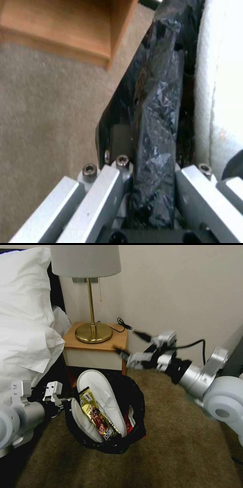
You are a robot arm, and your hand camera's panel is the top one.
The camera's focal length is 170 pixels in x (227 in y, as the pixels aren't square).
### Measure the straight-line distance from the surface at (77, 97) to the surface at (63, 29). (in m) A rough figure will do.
About 0.19 metres

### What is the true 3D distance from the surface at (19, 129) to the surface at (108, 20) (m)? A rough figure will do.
About 0.45 metres

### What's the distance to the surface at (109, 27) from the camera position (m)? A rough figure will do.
About 0.66 metres

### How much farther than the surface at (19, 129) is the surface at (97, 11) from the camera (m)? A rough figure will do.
About 0.17 metres

